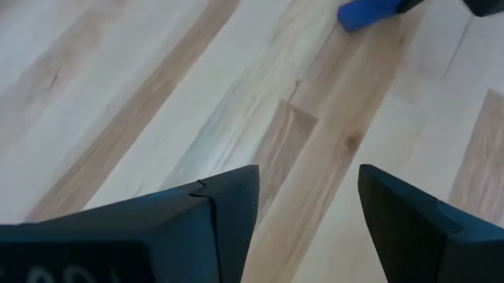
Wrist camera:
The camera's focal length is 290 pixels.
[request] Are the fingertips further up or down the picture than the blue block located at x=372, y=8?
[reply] down
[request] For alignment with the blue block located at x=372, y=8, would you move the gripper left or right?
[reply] right
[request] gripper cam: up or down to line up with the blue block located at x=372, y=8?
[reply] up
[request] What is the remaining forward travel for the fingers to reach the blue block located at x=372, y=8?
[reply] 0.219 m
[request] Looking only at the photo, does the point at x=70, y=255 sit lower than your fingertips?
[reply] yes
